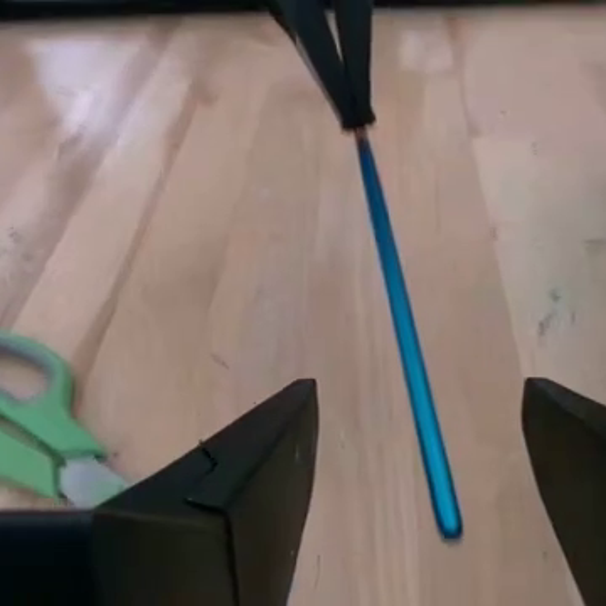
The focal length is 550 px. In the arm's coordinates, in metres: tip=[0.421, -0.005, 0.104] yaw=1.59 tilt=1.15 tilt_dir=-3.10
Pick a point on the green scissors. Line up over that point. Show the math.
Green scissors: pixel (58, 470)
Where the gripper would land: (410, 576)
Gap right in the image ≈ -0.129 m
Gap up in the image ≈ 0.035 m
Image right, in the arm's axes = (cos(yaw), sin(yaw)) = (cos(1.59), sin(1.59)) = (-0.019, 1.000)
Image up, in the arm's axes = (-sin(yaw), cos(yaw)) = (-1.000, -0.019)
Move = gap right × image right + gap up × image up = -0.129 × (-0.019, 1.000) + 0.035 × (-1.000, -0.019) = (-0.033, -0.130) m
Goal = tip + move = (0.421, -0.005) + (-0.033, -0.130) = (0.388, -0.135) m
Distance to move = √((-0.033)² + (-0.130)²) = 0.134 m
Lined up before moving (within 0.02 m)? 0.134 ≥ 0.02, so no
